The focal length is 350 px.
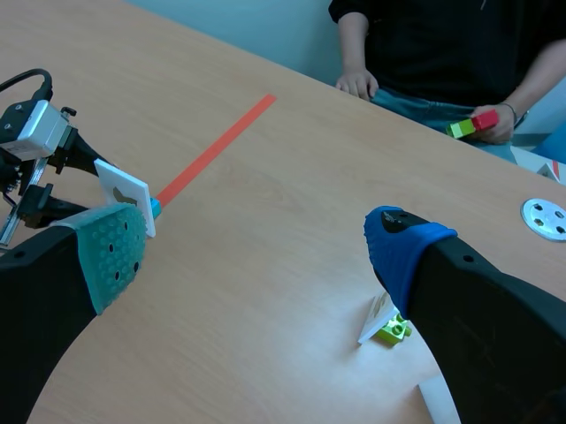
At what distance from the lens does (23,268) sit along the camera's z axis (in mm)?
80

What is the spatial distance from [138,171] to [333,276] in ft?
0.97

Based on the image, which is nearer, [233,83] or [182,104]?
[182,104]

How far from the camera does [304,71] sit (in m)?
1.18

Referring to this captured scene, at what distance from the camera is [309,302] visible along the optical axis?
38.8 centimetres

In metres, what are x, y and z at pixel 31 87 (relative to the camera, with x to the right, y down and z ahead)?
(-0.415, -0.199, 0.549)

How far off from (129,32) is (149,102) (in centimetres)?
23.0

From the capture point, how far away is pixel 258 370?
34.0 cm

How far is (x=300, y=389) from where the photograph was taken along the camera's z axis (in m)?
0.33

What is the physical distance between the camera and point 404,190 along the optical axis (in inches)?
19.95

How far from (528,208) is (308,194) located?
0.33m

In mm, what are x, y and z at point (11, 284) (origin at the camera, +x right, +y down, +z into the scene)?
(-62, 17, 77)

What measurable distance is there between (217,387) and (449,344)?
295mm

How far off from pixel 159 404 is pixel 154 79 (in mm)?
505

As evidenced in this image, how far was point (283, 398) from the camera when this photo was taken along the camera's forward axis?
327mm

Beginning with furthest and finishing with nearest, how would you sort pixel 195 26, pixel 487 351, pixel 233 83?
pixel 195 26 → pixel 233 83 → pixel 487 351

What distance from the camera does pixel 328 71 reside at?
3.788 ft

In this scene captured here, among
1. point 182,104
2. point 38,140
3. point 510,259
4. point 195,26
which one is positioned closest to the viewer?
point 38,140

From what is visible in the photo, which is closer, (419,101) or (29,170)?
(29,170)

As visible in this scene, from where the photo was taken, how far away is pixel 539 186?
545 mm

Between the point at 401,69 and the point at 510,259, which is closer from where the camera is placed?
the point at 510,259

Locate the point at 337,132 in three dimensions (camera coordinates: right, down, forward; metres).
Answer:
(0.080, -0.126, 0.566)

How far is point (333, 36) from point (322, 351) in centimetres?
98.4
